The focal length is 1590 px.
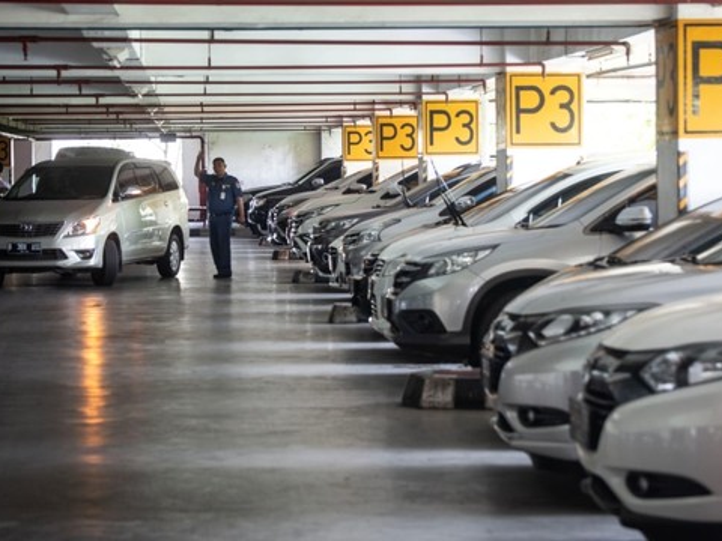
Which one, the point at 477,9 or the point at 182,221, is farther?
the point at 182,221

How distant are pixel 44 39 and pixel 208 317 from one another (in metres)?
3.55

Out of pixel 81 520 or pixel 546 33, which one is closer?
pixel 81 520

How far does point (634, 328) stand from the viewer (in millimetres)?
5666

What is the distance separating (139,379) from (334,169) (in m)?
25.8

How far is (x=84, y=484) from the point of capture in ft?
24.6

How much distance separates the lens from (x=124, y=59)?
61.0 ft

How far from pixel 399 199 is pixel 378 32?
118 inches

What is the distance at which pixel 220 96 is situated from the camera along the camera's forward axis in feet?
92.7

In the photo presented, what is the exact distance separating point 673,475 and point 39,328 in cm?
1106

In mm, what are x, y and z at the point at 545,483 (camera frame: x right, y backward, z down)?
(857, -7398, 990)

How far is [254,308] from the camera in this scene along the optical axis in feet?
56.7

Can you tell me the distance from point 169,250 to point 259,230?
1408 cm

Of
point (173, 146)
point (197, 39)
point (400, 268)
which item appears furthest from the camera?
point (173, 146)

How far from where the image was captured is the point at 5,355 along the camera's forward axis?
512 inches

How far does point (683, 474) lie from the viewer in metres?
5.05

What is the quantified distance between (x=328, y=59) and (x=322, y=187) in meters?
11.5

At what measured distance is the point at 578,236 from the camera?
35.2 ft

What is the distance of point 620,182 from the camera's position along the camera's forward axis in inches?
446

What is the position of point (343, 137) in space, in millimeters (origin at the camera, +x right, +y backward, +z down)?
(-399, -36722, -3072)

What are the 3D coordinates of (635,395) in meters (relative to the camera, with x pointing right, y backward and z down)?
(0.92, -5.30, 0.42)

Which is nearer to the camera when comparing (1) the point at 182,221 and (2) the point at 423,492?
(2) the point at 423,492

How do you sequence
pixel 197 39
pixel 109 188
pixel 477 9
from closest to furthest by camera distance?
pixel 477 9, pixel 197 39, pixel 109 188
